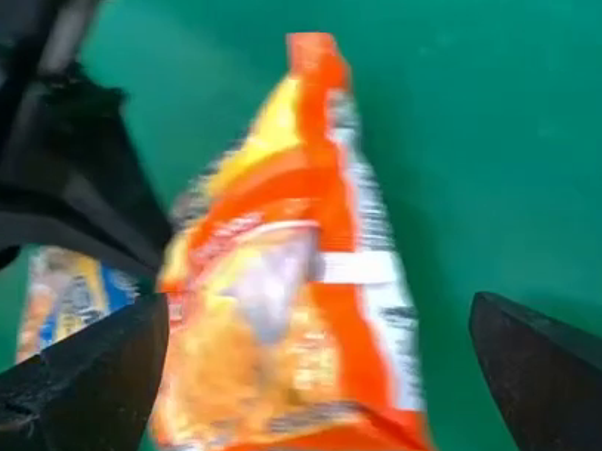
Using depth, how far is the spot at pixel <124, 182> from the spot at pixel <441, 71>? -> 126 millimetres
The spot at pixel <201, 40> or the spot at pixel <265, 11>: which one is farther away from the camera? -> the spot at pixel <201, 40>
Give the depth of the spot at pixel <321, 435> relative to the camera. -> 120 millimetres
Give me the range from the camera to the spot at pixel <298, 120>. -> 145 millimetres
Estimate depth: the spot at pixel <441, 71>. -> 160 millimetres
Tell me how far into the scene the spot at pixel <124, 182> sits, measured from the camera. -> 195 millimetres
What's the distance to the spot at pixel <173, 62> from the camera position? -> 305 millimetres
